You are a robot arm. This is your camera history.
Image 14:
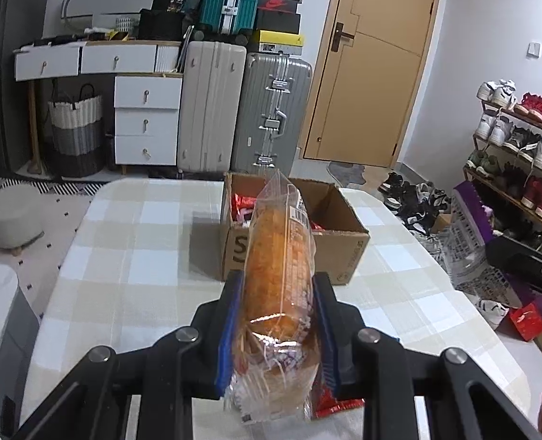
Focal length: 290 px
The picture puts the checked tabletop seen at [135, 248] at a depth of 0.51 m.
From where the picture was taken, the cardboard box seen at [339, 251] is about 0.47 m away.
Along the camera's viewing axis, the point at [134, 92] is 1.44 m out.
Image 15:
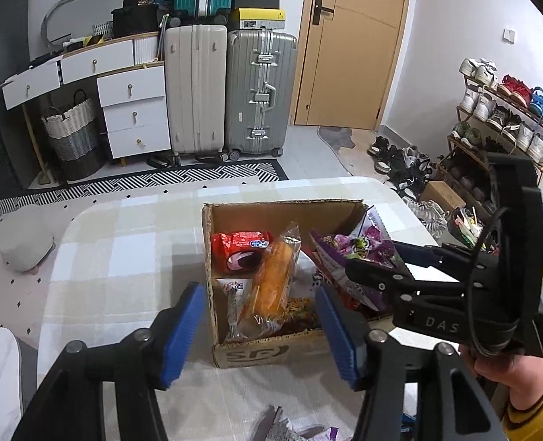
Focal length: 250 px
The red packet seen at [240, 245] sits 0.31 m from the camera.
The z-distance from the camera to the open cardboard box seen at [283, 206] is 0.32 m.
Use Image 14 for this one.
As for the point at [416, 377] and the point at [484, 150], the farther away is the point at [484, 150].
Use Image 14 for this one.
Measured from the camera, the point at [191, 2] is 1.36 m away.
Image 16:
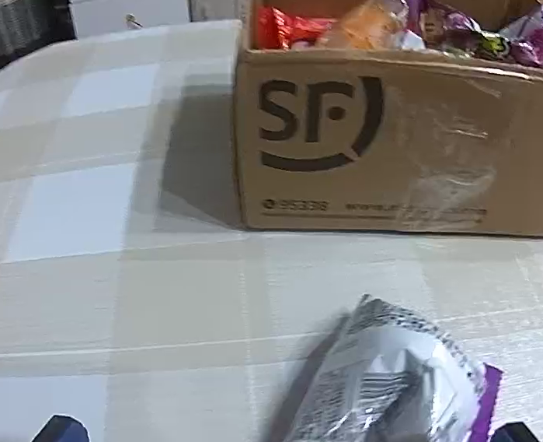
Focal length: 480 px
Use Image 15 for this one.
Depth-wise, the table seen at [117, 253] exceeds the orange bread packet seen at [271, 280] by 0.11 m.
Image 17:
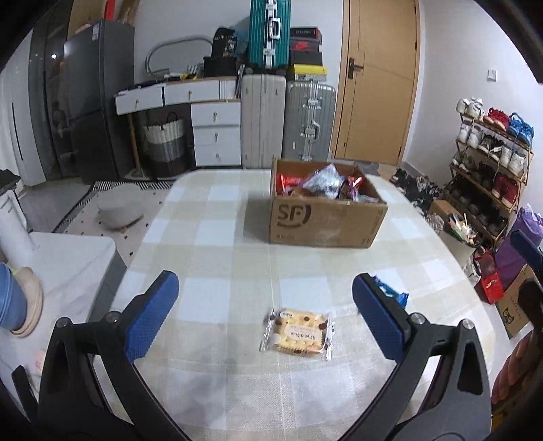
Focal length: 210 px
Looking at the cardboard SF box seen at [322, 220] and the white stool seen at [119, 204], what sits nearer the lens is the cardboard SF box.
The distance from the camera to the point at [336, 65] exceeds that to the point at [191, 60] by 0.28 m.
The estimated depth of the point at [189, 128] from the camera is 1.68 m.
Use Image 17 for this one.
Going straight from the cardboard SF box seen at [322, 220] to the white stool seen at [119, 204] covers 1.22 m.
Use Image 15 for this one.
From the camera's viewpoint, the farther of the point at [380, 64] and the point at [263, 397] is the point at [380, 64].
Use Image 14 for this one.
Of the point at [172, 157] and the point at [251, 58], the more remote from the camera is the point at [172, 157].
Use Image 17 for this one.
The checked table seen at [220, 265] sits 0.40 m from the camera.
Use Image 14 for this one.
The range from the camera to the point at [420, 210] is 2.07 m.
